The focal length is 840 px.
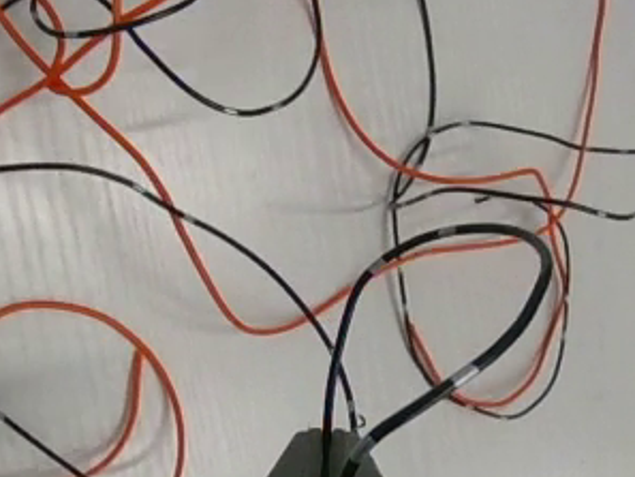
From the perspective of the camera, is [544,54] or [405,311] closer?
[405,311]

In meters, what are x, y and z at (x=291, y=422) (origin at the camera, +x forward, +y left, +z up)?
(0.252, 0.008, -0.056)

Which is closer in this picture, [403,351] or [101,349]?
[101,349]

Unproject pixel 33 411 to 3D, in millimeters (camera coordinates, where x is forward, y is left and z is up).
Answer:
(212, 73, -44)

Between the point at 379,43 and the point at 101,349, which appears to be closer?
the point at 101,349

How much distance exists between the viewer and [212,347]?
0.24m

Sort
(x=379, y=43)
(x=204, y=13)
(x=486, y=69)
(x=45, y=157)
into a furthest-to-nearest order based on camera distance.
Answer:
(x=486, y=69), (x=379, y=43), (x=204, y=13), (x=45, y=157)

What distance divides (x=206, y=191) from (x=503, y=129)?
4.49 inches

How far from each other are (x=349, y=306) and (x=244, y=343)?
0.04 metres

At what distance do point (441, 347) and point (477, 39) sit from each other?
4.05 inches

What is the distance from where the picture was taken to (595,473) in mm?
328

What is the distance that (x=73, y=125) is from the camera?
0.22m

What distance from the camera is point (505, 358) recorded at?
11.76 inches

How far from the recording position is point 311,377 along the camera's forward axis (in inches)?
10.06

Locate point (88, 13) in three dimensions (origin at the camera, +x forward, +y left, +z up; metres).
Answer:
(0.219, 0.057, 0.055)

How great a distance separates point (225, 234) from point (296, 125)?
0.128ft

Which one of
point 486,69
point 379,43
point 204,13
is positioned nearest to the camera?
point 204,13

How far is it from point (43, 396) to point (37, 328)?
18mm

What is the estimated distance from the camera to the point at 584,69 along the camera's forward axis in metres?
0.32

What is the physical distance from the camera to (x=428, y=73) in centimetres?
27.7

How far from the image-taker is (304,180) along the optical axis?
9.98 inches

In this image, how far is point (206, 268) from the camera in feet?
0.78
